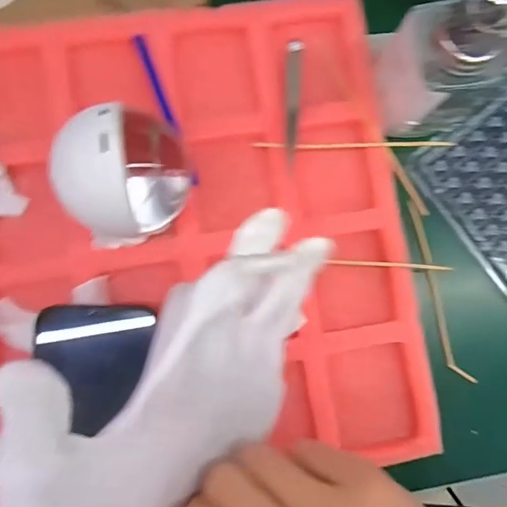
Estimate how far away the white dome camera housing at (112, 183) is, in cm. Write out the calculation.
Edges: (49, 176), (193, 176)
Real size parallel to the image plane: about 8.4 cm
Size in pixels = 193 - 49 = 144 px
Focal length: about 460 px
Depth = focal length * real size / size in pixels = 460 * 8.4 / 144 = 26.8 cm
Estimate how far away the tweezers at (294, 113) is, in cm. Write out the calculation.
Edges: (295, 40), (290, 170)
Real size parallel to the image plane: about 9.0 cm
Size in pixels = sqrt((295 - 290)^2 + (170 - 40)^2) = 130 px
Depth = focal length * real size / size in pixels = 460 * 9.0 / 130 = 31.8 cm
